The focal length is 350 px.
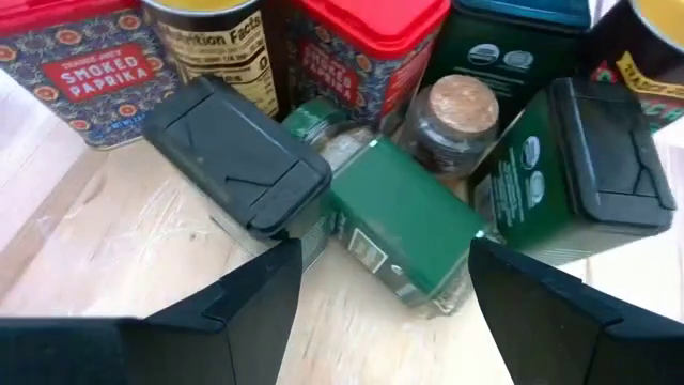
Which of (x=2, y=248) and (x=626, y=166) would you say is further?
(x=2, y=248)

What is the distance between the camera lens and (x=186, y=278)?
16.2 cm

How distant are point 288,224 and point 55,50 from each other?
0.122 m

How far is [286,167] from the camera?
0.097m

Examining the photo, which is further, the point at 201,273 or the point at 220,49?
the point at 201,273

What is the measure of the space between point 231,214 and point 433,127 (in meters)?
0.092

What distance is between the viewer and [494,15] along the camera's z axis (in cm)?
13.9

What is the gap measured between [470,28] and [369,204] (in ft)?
0.280

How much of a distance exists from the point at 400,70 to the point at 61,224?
6.91 inches

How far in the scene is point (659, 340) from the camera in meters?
0.046

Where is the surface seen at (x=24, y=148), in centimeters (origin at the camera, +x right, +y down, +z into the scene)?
(-17.0, -2.5, 18.1)

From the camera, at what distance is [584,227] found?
108mm

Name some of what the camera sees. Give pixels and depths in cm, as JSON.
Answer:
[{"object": "green tin", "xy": [404, 227], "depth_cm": 13.7}]

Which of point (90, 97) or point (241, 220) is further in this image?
point (90, 97)

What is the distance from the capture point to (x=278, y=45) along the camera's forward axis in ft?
0.462

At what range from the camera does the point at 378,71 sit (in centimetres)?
13.7

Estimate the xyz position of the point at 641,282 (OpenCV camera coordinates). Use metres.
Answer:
(0.157, 0.046, 0.181)

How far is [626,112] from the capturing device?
0.121 meters
